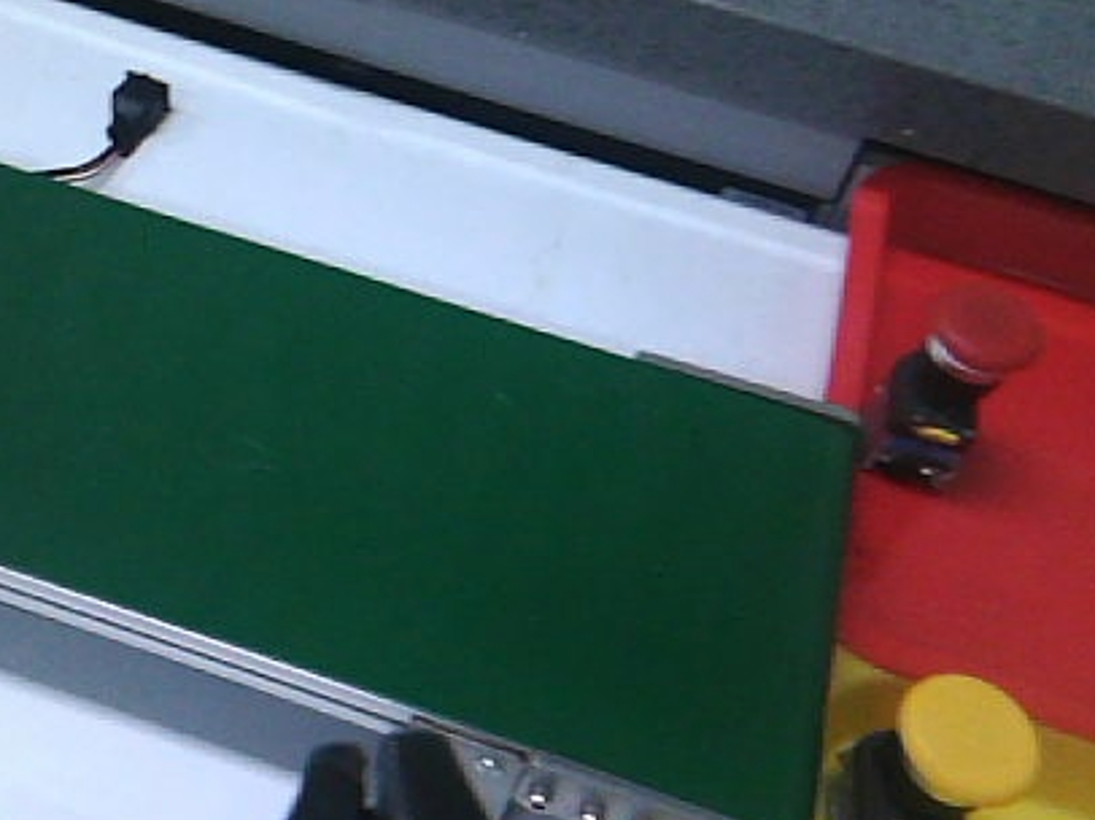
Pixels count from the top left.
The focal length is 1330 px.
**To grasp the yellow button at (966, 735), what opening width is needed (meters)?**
0.04 m

